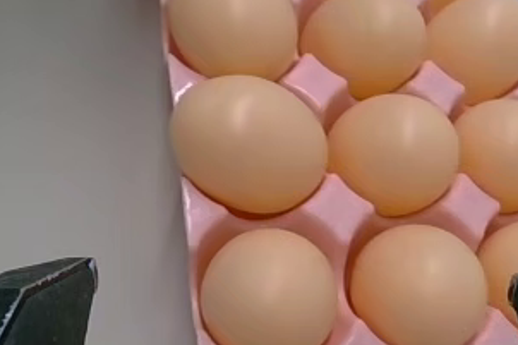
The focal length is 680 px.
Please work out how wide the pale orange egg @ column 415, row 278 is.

4.0 centimeters

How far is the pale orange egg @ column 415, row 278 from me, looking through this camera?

19.2 centimeters

